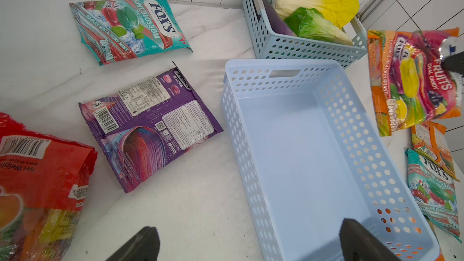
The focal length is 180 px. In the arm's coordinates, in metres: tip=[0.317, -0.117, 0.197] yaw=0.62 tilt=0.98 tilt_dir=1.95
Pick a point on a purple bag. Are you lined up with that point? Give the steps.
Purple bag: pixel (148, 123)
Where the gripper would land if lowered straight down: (194, 230)
Gap right in the image ≈ -0.081 m
Gap up in the image ≈ 0.126 m
Image right, in the arm's axes = (cos(yaw), sin(yaw)) = (cos(0.62), sin(0.62)) = (0.814, 0.581)
Image up, in the arm's axes = (-sin(yaw), cos(yaw)) = (-0.581, 0.814)
Move = gap right × image right + gap up × image up = -0.081 × (0.814, 0.581) + 0.126 × (-0.581, 0.814) = (-0.139, 0.056) m
Goal = tip + move = (0.317, -0.117) + (-0.139, 0.056) = (0.178, -0.061) m
Length of the move = √((-0.139)² + 0.056²) = 0.150 m
Lined up (within 0.02 m)? 0.150 ≥ 0.02, so no
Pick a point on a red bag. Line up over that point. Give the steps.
Red bag: pixel (31, 169)
Where the gripper would land if lowered straight down: (194, 230)
Gap right in the image ≈ -0.168 m
Gap up in the image ≈ 0.050 m
Image right, in the arm's axes = (cos(yaw), sin(yaw)) = (cos(0.62), sin(0.62)) = (0.814, 0.581)
Image up, in the arm's axes = (-sin(yaw), cos(yaw)) = (-0.581, 0.814)
Move = gap right × image right + gap up × image up = -0.168 × (0.814, 0.581) + 0.050 × (-0.581, 0.814) = (-0.166, -0.057) m
Goal = tip + move = (0.317, -0.117) + (-0.166, -0.057) = (0.151, -0.174) m
Length of the move = √((-0.166)² + (-0.057)²) = 0.176 m
Already lined up (within 0.02 m)? 0.176 ≥ 0.02, so no
